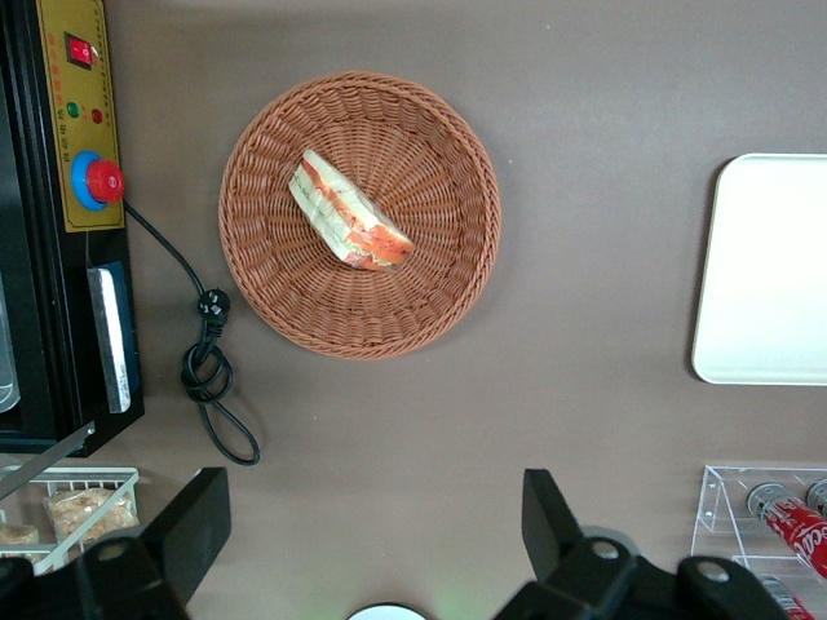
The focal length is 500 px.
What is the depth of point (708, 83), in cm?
53.7
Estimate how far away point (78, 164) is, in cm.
47.5
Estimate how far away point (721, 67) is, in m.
0.534
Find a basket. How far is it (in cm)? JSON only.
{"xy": [427, 297], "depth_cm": 57.4}
